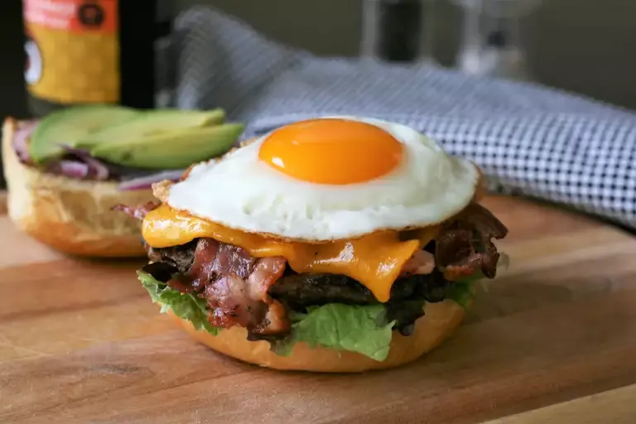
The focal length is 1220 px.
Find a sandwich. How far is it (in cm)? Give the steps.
Pixel: (320, 245)
Edges: (137, 272), (505, 232)
Size in pixels = √((505 − 137)² + (272 − 232)²) = 370 px
True size ≈ 12.0 cm
Depth = focal length × true size ÷ size in pixels = 1220 × 12.0 ÷ 370 = 39.6 cm
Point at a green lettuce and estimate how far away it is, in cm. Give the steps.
Pixel: (311, 323)
Edges: (162, 310), (465, 305)
Size in pixels = √((465 − 162)² + (310 − 305)²) = 303 px
True size ≈ 9.7 cm
Depth = focal length × true size ÷ size in pixels = 1220 × 9.7 ÷ 303 = 39.1 cm
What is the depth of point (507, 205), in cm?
55.3
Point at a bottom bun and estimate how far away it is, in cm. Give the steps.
Pixel: (330, 357)
Edges: (196, 339), (450, 334)
Size in pixels = √((450 − 196)² + (339 − 334)²) = 254 px
True size ≈ 8.4 cm
Depth = focal length × true size ÷ size in pixels = 1220 × 8.4 ÷ 254 = 40.3 cm
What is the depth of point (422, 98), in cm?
61.6
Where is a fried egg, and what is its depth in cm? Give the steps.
Pixel: (329, 180)
Edges: (165, 193), (478, 173)
Size in pixels = √((478 − 165)² + (193 − 173)²) = 314 px
True size ≈ 10.3 cm
Depth = focal length × true size ÷ size in pixels = 1220 × 10.3 ÷ 314 = 40.0 cm
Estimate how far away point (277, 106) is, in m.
0.612
